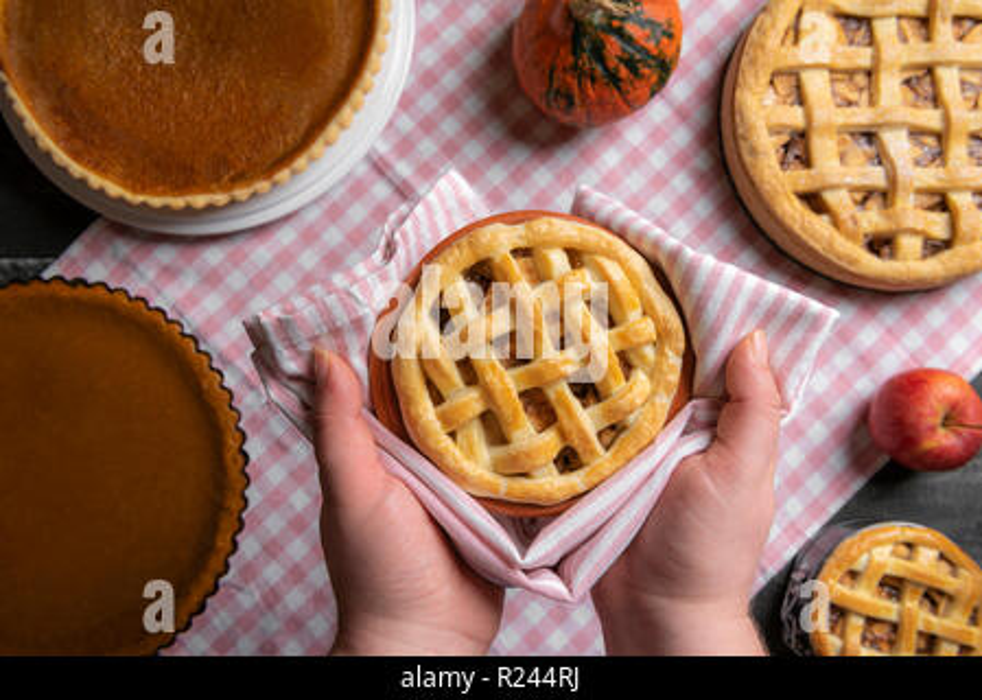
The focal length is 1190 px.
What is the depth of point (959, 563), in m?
0.631
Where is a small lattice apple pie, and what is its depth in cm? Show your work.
Pixel: (536, 359)
Edges: (418, 447), (652, 272)
Span in pixels = √((652 - 418)² + (447 - 272)²) = 292 px
Real span ≈ 13.0 cm
Depth = focal length × real span / span in pixels = 1190 × 13.0 / 292 = 53.0 cm
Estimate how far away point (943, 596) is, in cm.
63.4
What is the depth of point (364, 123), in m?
0.612
